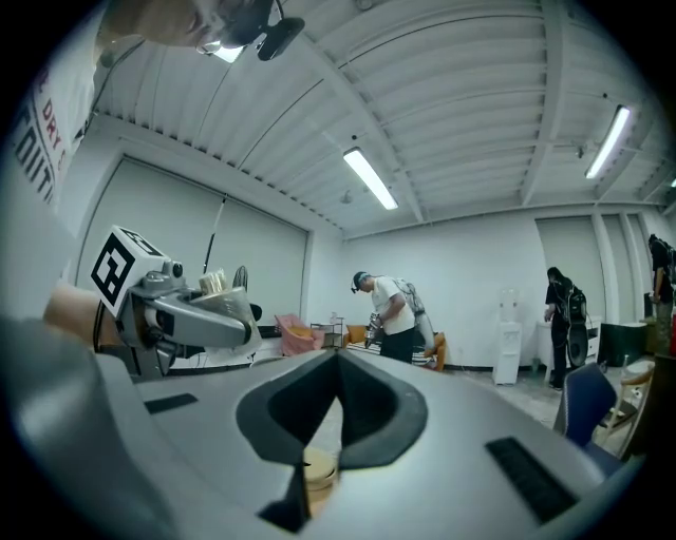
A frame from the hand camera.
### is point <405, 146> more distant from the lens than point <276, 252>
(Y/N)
N.

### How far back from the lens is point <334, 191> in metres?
2.60

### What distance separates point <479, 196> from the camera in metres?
2.15

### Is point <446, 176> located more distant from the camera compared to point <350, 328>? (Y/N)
N.

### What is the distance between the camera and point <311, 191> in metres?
2.62

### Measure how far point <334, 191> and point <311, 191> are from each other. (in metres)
0.41

